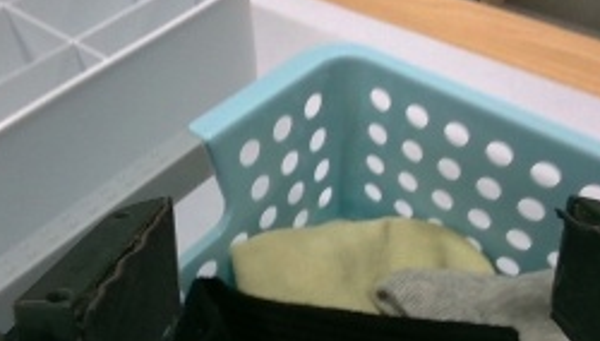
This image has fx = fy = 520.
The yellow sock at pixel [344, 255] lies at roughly 183 mm from the camera.
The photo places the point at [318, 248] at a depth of 181 mm.
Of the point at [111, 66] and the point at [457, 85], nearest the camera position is the point at [457, 85].
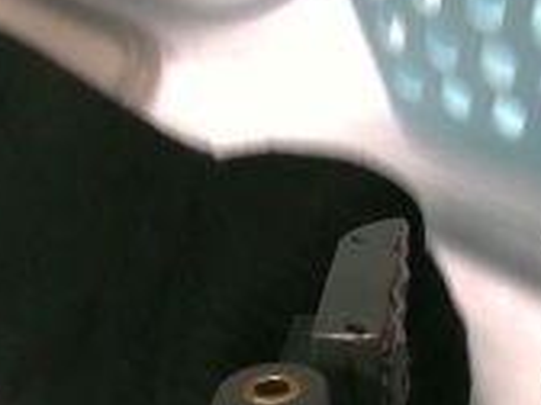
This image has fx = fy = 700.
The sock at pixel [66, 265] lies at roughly 196 mm from the camera.
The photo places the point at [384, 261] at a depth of 89 mm.
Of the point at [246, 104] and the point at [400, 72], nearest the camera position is the point at [400, 72].
